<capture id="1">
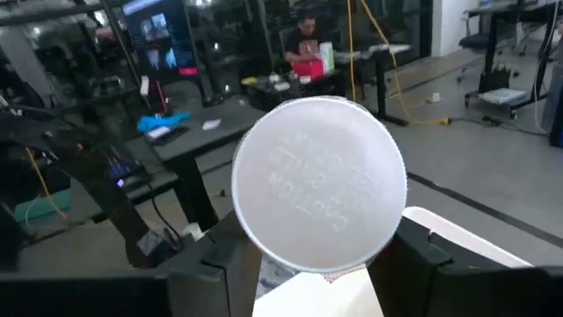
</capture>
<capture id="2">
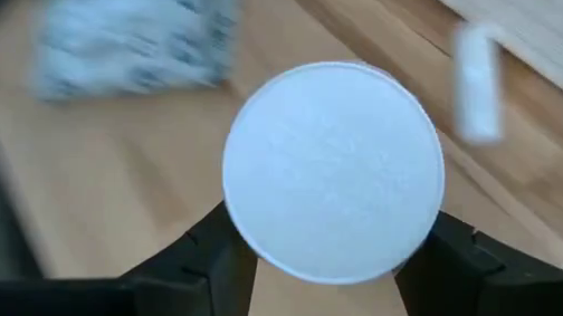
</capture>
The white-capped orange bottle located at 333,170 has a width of 4.6 centimeters.
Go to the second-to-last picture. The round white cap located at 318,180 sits 7.5 centimeters from the camera.
